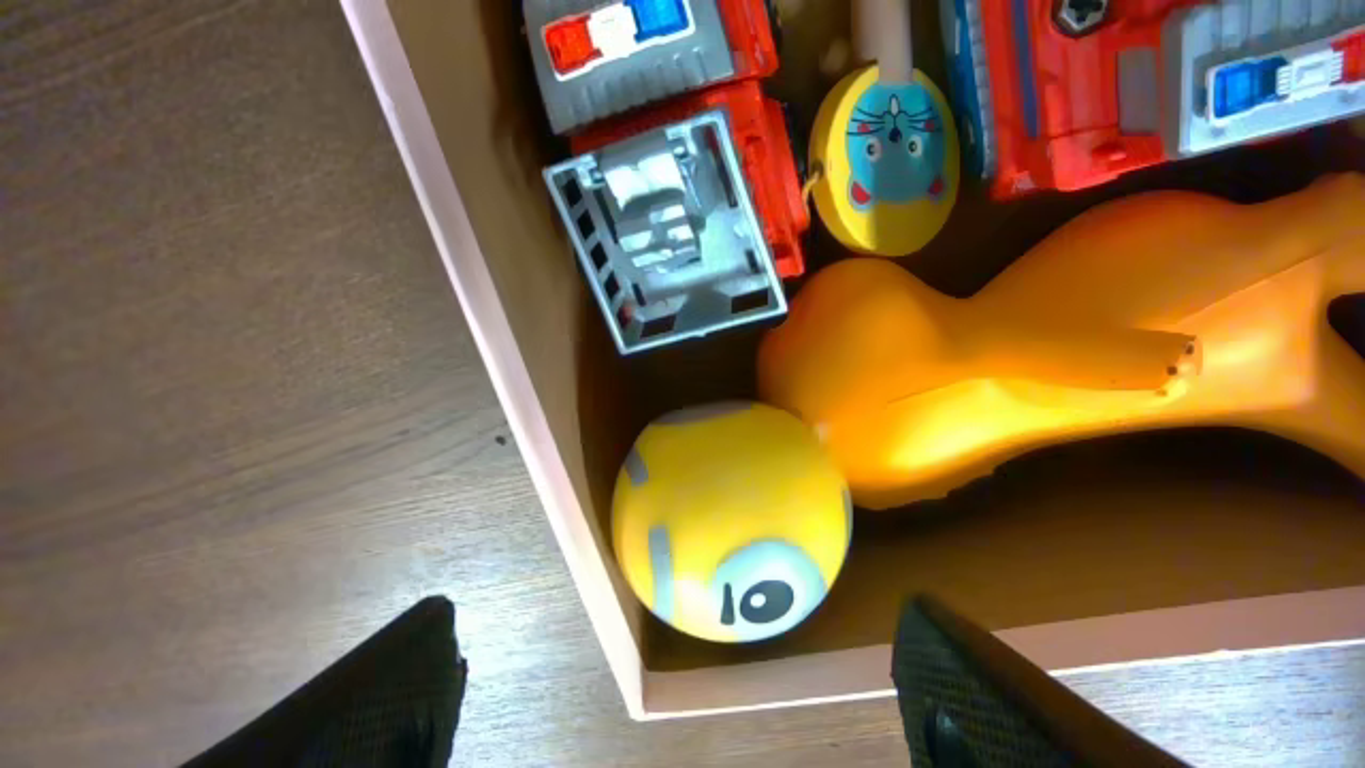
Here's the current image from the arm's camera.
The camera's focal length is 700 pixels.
Q1. If a tool must reach the orange toy near (1148, 327) from the side facing the yellow toy near (732, 510), is that left or right, from the camera's view?
A1. Left.

Q2. If a person looks straight into the lens, is the orange toy near (1148, 327) on their left side relative to the yellow toy near (732, 510)?
A2. Yes.

Q3. If this photo were rotated 180 degrees, which would then sit nearer the top edge, the orange toy near (1148, 327) or the yellow toy near (732, 510)?
A3. The yellow toy.

